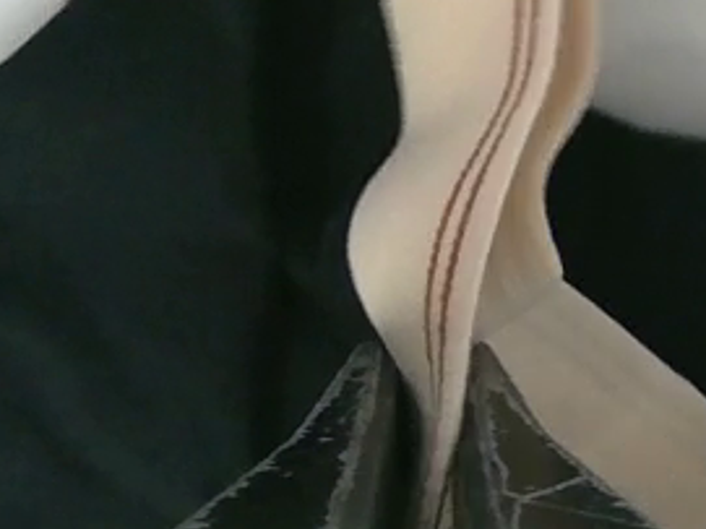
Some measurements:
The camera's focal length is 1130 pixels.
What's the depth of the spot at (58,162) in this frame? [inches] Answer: Around 7.0 in.
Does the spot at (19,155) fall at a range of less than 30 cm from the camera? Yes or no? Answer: Yes.
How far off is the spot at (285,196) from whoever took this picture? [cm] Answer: Close to 16.8 cm.
